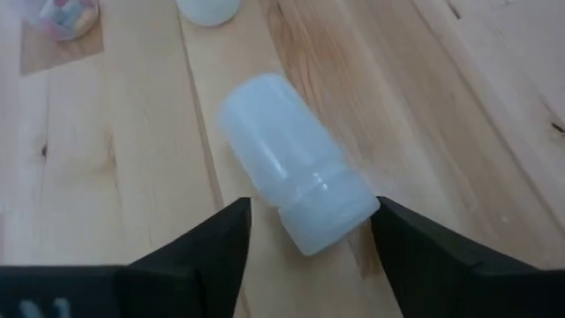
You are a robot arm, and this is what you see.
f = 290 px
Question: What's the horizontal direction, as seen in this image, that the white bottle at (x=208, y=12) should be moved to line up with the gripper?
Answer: right

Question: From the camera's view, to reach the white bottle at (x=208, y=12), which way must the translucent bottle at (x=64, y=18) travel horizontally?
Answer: right

